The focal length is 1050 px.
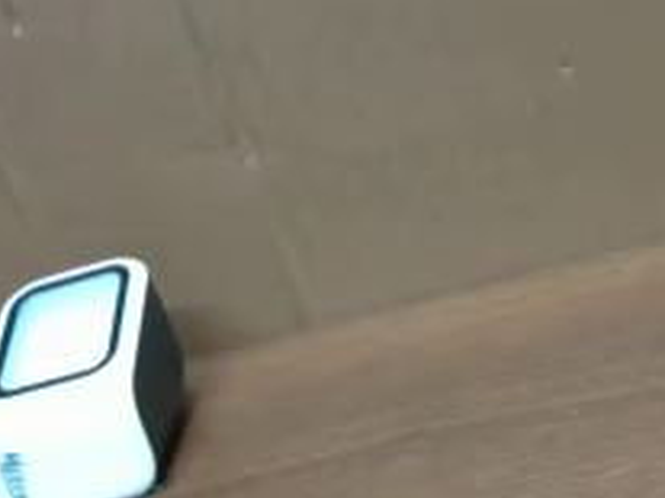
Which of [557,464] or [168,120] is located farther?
[168,120]

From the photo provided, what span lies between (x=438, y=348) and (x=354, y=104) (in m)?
0.151

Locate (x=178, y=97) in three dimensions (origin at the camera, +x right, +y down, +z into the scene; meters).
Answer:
(-0.088, -0.087, 0.631)

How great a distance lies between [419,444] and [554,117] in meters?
0.219

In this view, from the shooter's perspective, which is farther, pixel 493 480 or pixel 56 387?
pixel 56 387

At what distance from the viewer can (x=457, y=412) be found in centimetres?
50.7

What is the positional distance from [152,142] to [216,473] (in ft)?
0.700

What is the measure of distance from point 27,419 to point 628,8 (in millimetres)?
383

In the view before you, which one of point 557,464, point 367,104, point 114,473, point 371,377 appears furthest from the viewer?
point 367,104

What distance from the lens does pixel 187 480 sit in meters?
0.538

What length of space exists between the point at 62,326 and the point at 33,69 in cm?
16.1

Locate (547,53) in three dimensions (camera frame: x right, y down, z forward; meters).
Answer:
(0.123, -0.111, 0.586)

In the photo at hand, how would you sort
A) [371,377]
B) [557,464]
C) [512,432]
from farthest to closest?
[371,377]
[512,432]
[557,464]

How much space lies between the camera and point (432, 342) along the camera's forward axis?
590 mm

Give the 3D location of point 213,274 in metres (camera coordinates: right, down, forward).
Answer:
(-0.073, 0.017, 0.673)

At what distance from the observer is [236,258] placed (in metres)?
0.666

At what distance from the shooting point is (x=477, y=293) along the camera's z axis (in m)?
0.631

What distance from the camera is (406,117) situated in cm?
61.4

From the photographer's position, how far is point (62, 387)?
21.09 inches

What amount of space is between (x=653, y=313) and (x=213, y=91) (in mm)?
283

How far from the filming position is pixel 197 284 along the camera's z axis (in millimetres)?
677

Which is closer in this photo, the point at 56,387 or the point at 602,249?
the point at 56,387

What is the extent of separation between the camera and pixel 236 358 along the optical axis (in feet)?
2.177
